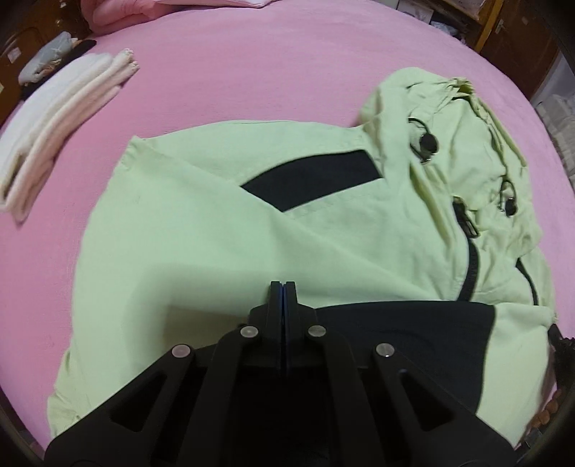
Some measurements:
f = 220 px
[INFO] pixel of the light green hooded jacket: [222, 223]
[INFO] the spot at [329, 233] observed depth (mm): 140
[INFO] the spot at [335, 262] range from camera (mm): 125
